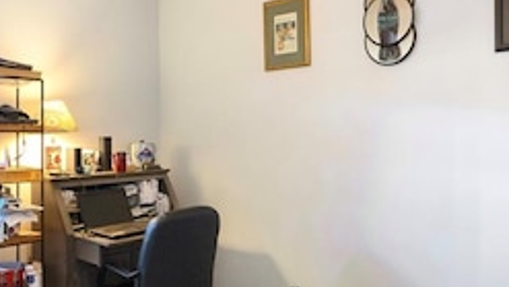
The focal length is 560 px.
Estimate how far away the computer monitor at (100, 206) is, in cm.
360.0
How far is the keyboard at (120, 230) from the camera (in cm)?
343.8
